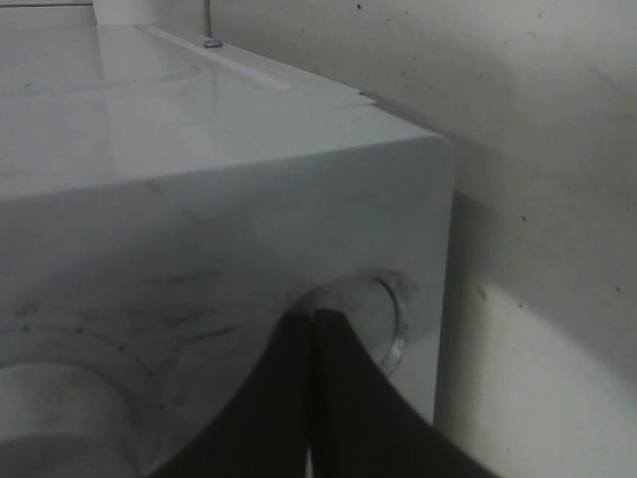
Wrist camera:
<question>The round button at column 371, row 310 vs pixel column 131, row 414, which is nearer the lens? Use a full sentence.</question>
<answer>Looking at the round button at column 371, row 310 and pixel column 131, row 414, what sits nearer the lens is pixel column 131, row 414.</answer>
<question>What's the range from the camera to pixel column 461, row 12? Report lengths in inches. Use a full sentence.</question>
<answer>Pixel column 461, row 12 has a depth from the camera of 5 inches.</answer>
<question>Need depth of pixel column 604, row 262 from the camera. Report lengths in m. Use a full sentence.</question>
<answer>In this image, the depth of pixel column 604, row 262 is roughly 0.12 metres.</answer>
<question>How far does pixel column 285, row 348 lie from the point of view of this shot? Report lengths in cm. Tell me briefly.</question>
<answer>The depth of pixel column 285, row 348 is 10 centimetres.</answer>
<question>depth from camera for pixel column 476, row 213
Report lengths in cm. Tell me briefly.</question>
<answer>Pixel column 476, row 213 is at a depth of 15 centimetres.</answer>
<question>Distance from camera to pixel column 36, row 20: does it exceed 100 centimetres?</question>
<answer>No</answer>
